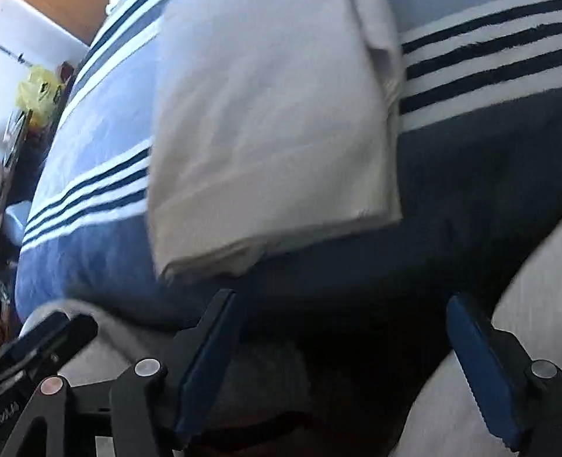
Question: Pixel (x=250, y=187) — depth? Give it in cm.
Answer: 23.9 centimetres

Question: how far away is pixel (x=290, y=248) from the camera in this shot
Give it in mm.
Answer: 232 millimetres

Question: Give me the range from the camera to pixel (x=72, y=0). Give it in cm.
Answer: 186.8 centimetres

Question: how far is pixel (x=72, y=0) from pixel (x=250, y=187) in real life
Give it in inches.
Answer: 107.0 inches

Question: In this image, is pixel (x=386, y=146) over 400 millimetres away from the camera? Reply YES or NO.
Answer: NO

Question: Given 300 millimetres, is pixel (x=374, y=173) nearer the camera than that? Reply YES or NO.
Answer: YES

